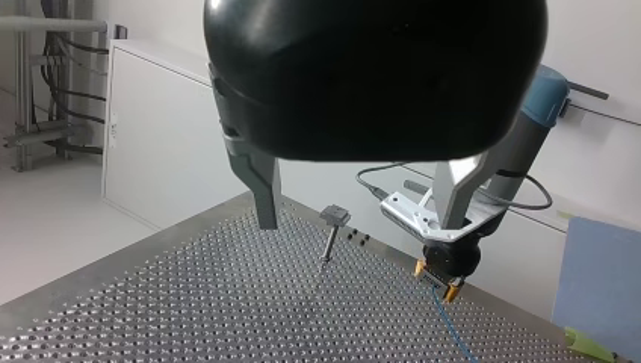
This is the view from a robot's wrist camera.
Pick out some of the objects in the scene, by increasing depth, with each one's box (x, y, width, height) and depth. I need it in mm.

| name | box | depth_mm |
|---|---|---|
| blue panel | [552, 218, 89, 143] | 1013 |
| white cabinet | [103, 41, 143, 187] | 1830 |

